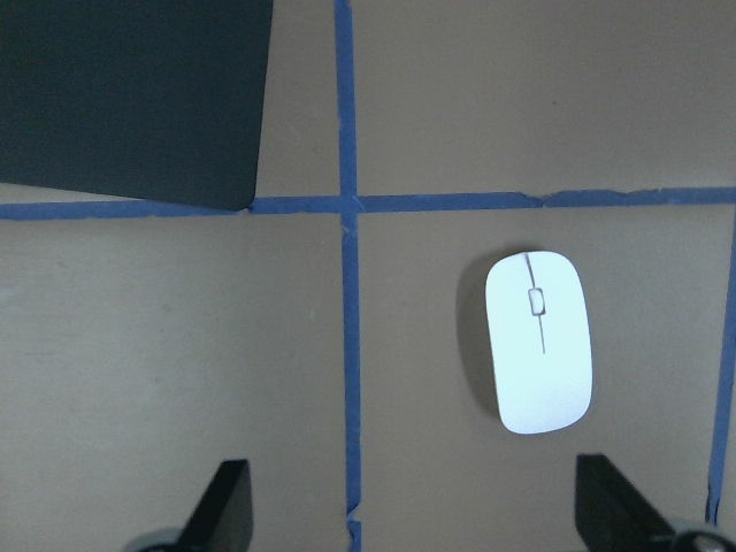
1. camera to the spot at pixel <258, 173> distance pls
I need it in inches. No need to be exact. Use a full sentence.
The range from the camera to the spot at pixel <258, 173> is 12 inches.
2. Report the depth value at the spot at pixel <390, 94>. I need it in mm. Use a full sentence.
The range from the camera to the spot at pixel <390, 94> is 305 millimeters.
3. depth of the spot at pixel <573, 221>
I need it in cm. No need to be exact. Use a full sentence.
The spot at pixel <573, 221> lies at roughly 32 centimeters from the camera.
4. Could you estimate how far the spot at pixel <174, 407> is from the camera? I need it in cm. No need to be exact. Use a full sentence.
The range from the camera to the spot at pixel <174, 407> is 33 centimeters.
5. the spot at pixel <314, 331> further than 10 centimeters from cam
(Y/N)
Y
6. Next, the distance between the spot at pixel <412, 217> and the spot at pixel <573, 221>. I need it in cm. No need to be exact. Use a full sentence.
Measured point to point, the spot at pixel <412, 217> and the spot at pixel <573, 221> are 10 centimeters apart.
